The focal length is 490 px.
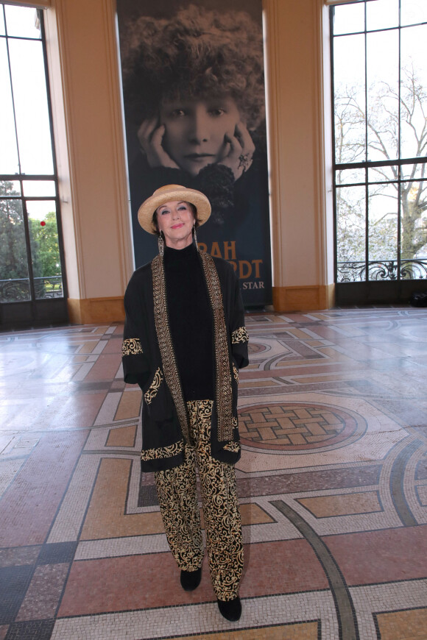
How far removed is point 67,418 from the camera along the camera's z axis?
4.14 metres

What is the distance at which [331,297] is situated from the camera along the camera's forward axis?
10.1 metres

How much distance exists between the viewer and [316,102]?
926cm

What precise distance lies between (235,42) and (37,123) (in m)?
4.00

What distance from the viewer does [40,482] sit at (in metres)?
2.98

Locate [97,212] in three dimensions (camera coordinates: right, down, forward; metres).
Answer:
(-2.14, -1.98, 9.09)

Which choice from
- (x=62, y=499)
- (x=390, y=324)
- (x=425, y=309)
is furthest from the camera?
(x=425, y=309)

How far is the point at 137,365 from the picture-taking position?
1.81m

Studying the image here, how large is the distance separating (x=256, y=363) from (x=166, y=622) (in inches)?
156

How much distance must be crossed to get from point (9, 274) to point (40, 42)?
433 cm

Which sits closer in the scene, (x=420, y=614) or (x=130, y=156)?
(x=420, y=614)

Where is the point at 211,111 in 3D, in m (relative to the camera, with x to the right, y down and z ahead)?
(-0.03, -3.94, 9.28)

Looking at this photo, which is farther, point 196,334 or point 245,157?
point 245,157

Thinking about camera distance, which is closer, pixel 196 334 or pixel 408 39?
pixel 196 334

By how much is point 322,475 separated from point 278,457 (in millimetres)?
342

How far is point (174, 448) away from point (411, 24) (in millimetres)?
10667

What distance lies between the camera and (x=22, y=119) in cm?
911

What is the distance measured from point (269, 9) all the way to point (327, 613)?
10.0m

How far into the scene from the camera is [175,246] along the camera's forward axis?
1876 mm

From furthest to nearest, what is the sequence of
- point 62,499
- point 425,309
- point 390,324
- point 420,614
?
point 425,309, point 390,324, point 62,499, point 420,614

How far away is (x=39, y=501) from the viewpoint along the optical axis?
276 cm

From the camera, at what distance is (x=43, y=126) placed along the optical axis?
9.28 m

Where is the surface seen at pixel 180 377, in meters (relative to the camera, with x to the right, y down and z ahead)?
(-0.12, 0.21, 1.83)
